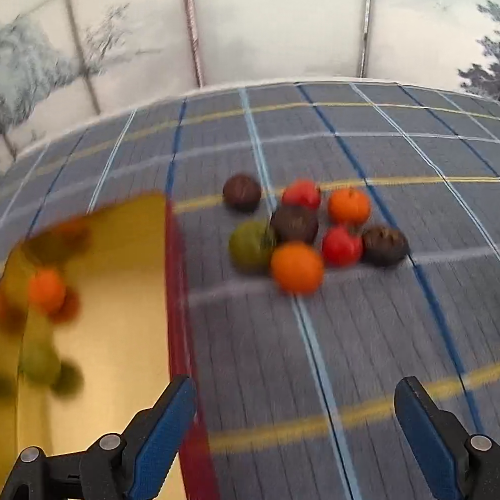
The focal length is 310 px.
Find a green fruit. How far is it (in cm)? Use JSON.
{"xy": [252, 243], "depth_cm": 21.6}
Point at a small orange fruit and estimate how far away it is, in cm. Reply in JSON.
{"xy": [47, 285], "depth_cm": 19.7}
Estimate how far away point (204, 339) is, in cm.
20.6
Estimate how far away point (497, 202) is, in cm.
29.9
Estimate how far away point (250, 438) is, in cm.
17.1
